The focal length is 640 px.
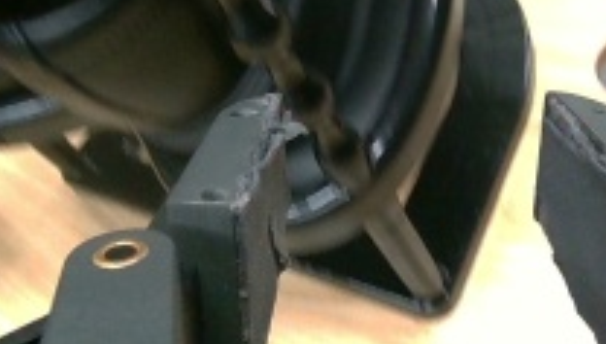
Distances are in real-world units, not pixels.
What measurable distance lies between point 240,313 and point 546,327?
0.215 m

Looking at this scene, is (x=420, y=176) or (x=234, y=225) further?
(x=420, y=176)

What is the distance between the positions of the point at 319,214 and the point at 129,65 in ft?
0.241

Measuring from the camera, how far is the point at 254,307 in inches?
3.07

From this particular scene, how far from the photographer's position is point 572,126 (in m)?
0.086

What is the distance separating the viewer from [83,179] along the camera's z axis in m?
0.411

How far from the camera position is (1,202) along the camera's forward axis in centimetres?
44.8

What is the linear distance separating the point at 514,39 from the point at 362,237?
0.439 feet

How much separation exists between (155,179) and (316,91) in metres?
0.234

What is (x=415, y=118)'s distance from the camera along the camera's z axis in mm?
196

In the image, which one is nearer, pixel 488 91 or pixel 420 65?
pixel 420 65

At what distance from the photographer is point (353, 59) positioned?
0.701 feet

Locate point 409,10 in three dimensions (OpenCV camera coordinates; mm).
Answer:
(35, -52, 200)

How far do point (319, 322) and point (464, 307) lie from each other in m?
0.068

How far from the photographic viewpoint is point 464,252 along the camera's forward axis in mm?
276

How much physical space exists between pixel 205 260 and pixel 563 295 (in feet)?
0.737

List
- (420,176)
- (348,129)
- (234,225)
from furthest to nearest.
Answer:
(420,176) > (348,129) > (234,225)

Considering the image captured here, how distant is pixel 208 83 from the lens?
0.207 meters

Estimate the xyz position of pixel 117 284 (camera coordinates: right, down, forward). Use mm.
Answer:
(-18, 11, 67)

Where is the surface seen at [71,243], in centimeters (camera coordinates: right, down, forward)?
(-13.7, 4.1, 39.8)

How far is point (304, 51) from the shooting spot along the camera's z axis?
0.668ft

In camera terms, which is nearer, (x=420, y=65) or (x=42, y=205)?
(x=420, y=65)

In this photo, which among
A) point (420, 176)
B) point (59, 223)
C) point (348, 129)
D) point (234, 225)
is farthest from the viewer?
point (59, 223)
